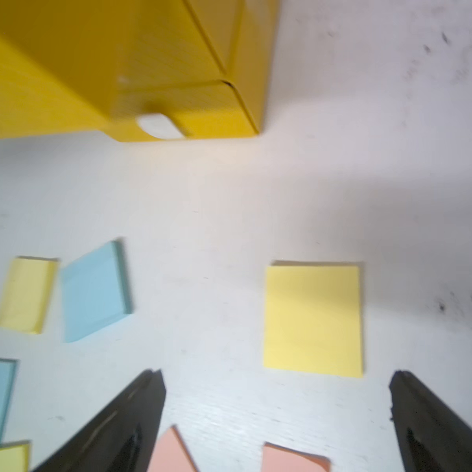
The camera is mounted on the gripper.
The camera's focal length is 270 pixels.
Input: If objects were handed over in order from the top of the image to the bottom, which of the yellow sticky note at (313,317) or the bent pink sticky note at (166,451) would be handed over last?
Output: the bent pink sticky note
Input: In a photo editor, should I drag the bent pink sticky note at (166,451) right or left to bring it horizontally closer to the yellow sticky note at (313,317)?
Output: right
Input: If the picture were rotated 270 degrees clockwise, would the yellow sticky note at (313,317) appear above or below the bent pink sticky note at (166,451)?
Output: above
